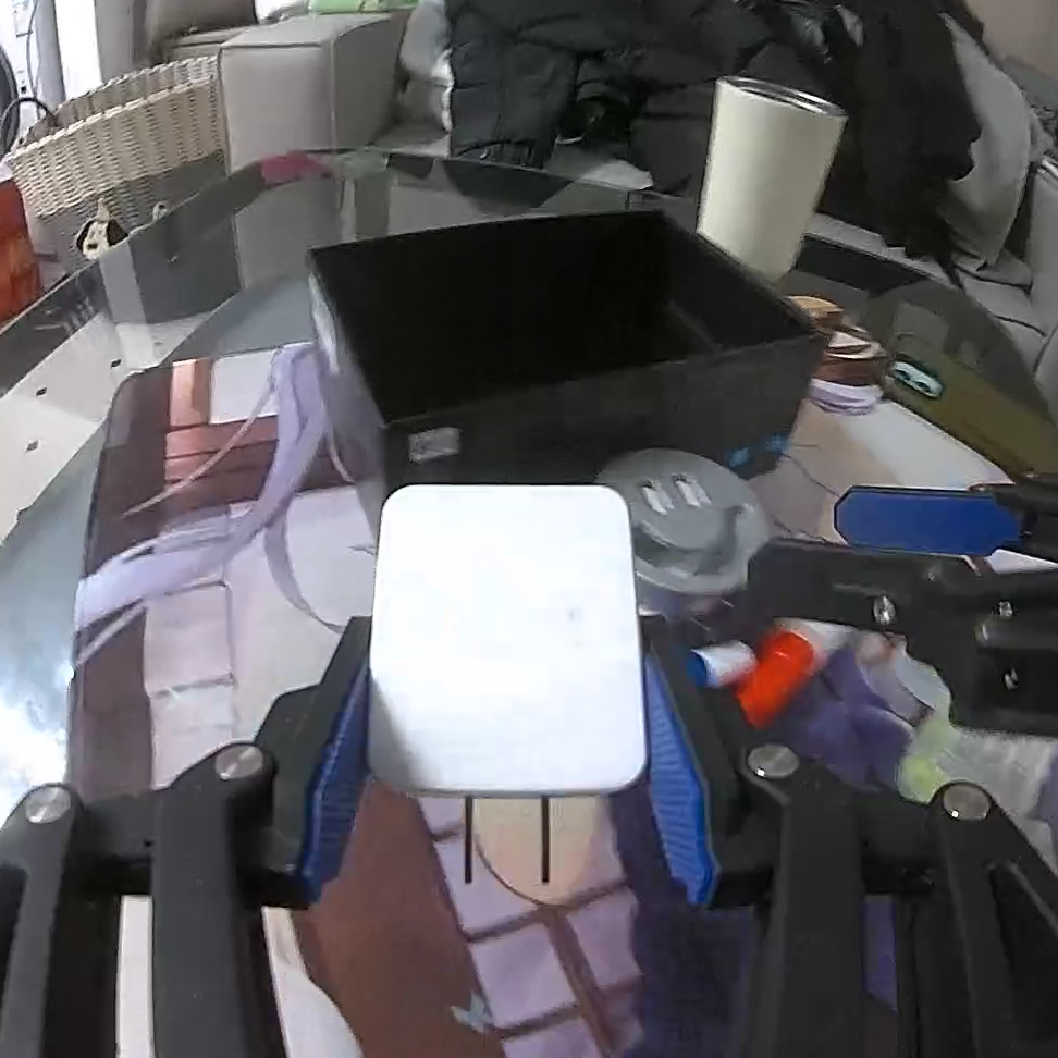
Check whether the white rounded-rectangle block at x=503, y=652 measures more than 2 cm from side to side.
Yes
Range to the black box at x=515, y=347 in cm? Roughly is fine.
32
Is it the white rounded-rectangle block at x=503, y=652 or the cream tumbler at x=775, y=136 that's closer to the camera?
white rounded-rectangle block
